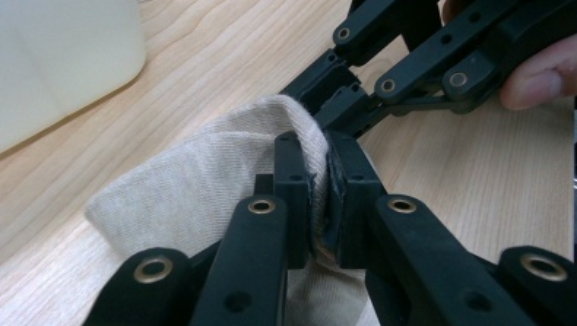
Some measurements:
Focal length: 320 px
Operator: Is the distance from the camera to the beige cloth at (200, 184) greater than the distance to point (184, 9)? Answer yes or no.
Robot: no
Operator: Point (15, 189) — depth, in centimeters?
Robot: 12.3 cm
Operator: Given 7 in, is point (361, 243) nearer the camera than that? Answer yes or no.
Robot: yes
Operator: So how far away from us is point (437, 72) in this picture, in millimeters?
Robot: 109 mm
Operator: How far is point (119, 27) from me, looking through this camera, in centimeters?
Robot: 13.6 cm
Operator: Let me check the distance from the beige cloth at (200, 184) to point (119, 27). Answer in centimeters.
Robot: 8.6 cm
